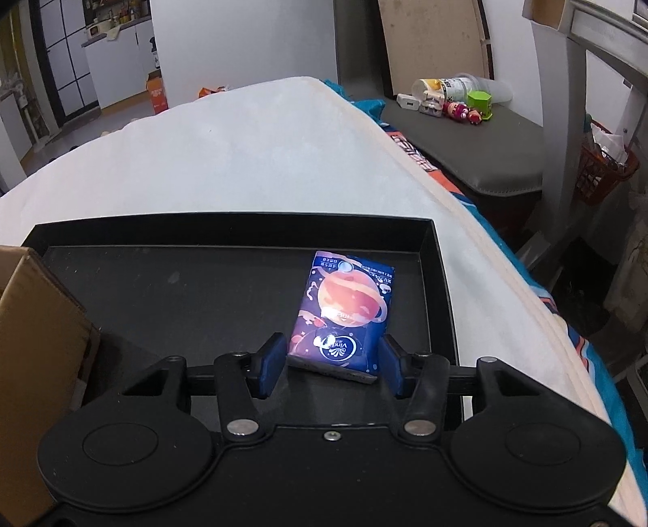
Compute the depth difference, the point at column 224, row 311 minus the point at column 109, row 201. -3.8 inches
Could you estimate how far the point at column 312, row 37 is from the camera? 45.8 inches
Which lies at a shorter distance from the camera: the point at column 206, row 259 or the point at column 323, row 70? the point at column 206, row 259
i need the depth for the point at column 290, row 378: 6.4 inches
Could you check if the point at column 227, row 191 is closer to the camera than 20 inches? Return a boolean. true
